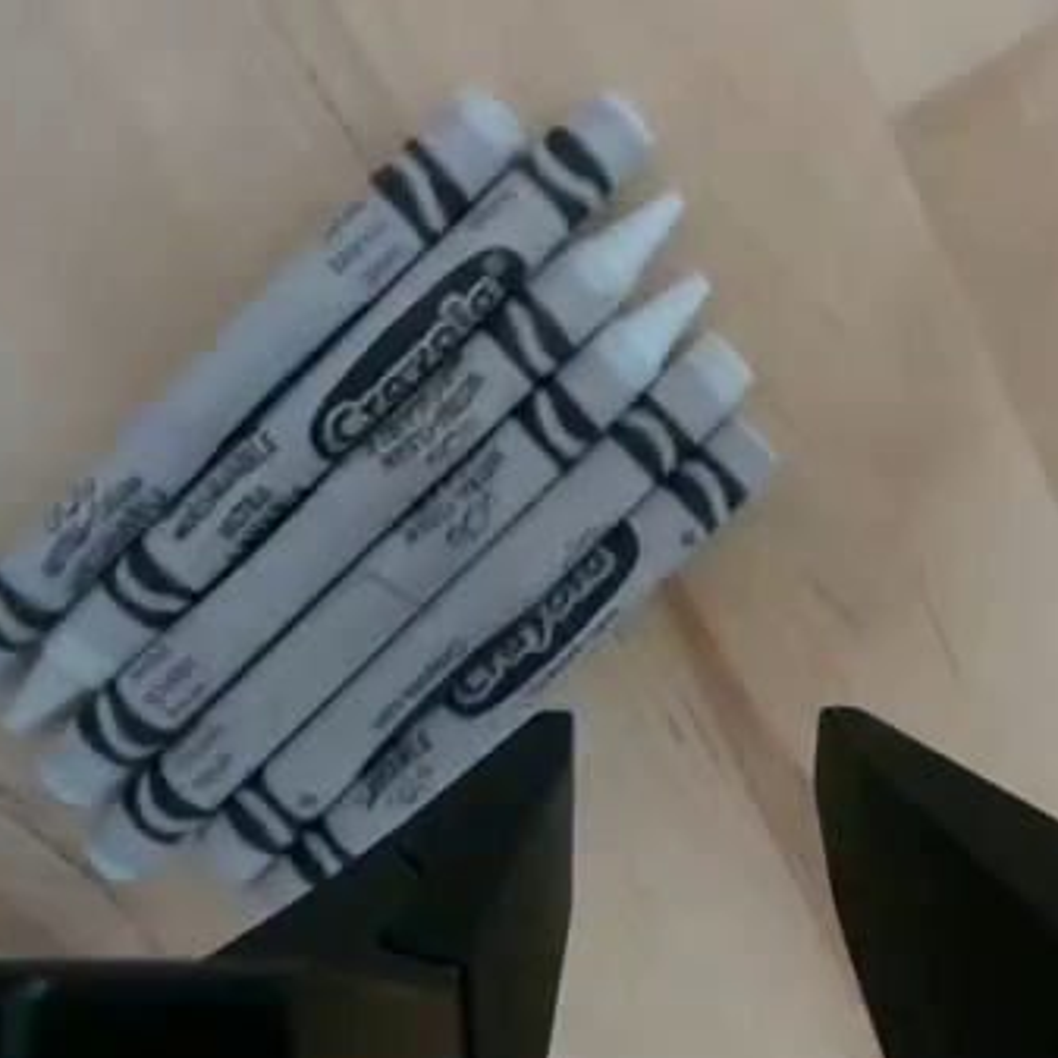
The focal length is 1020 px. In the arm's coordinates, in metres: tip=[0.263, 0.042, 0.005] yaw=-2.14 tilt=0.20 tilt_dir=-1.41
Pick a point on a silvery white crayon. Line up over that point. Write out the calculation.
Silvery white crayon: at (309, 773)
Spot straight below the gripper: (681, 691)
Offset right in the picture: about -0.044 m
Offset up in the picture: about -0.004 m
Picture right, in the arm's axes = (cos(yaw), sin(yaw)) = (cos(-2.14), sin(-2.14)) = (-0.539, -0.842)
Picture up, in the arm's axes = (-sin(yaw), cos(yaw)) = (0.842, -0.539)
Move = offset right * picture right + offset up * picture up = -0.044 * (-0.539, -0.842) + (-0.004) * (0.842, -0.539) = (0.020, 0.039) m
Target = tip + move = (0.263, 0.042) + (0.020, 0.039) = (0.283, 0.081) m
Length of the move = sqrt(0.020^2 + 0.039^2) = 0.044 m
Already lined up (within 0.02 m)? 0.044 >= 0.02, so no
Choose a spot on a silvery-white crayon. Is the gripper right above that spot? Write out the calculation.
Silvery-white crayon: at (14, 598)
Spot straight below the gripper: (681, 691)
Offset right in the picture: about -0.072 m
Offset up in the picture: about 0.017 m
Picture right, in the arm's axes = (cos(yaw), sin(yaw)) = (cos(-2.14), sin(-2.14)) = (-0.539, -0.842)
Picture up, in the arm's axes = (-sin(yaw), cos(yaw)) = (0.842, -0.539)
Move = offset right * picture right + offset up * picture up = -0.072 * (-0.539, -0.842) + 0.017 * (0.842, -0.539) = (0.053, 0.051) m
Target = tip + move = (0.263, 0.042) + (0.053, 0.051) = (0.316, 0.093) m
Length of the move = sqrt(0.053^2 + 0.051^2) = 0.074 m
Lined up (within 0.02 m)? 0.074 >= 0.02, so no
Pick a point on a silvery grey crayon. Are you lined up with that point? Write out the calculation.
Silvery grey crayon: at (488, 695)
Spot straight below the gripper: (681, 691)
Offset right in the picture: about -0.024 m
Offset up in the picture: about 0.004 m
Picture right, in the arm's axes = (cos(yaw), sin(yaw)) = (cos(-2.14), sin(-2.14)) = (-0.539, -0.842)
Picture up, in the arm's axes = (-sin(yaw), cos(yaw)) = (0.842, -0.539)
Move = offset right * picture right + offset up * picture up = -0.024 * (-0.539, -0.842) + 0.004 * (0.842, -0.539) = (0.016, 0.018) m
Target = tip + move = (0.263, 0.042) + (0.016, 0.018) = (0.279, 0.060) m
Length of the move = sqrt(0.016^2 + 0.018^2) = 0.024 m
Lined up (within 0.02 m)? 0.024 >= 0.02, so no
